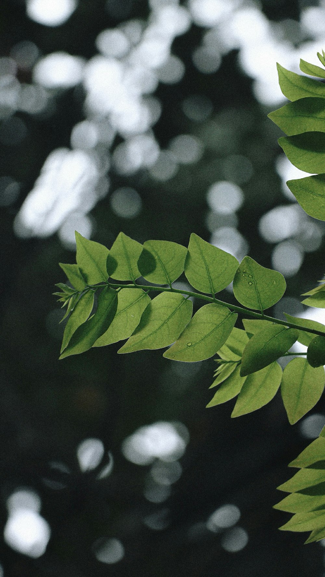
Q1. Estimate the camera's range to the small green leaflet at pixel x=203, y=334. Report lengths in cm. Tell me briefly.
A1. Approximately 30.6 cm.

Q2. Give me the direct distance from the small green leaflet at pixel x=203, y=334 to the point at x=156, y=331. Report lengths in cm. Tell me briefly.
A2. ~2.6 cm

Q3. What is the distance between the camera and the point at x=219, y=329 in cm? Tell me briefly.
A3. 30.9 cm, roughly.

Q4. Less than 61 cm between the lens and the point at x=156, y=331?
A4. Yes.

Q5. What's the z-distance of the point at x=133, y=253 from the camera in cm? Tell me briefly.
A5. 31.8 cm, roughly.

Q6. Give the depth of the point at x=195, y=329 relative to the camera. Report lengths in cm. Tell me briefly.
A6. Its depth is about 30.7 cm.

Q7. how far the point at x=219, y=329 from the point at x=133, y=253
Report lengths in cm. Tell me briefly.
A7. That's roughly 6.5 cm.

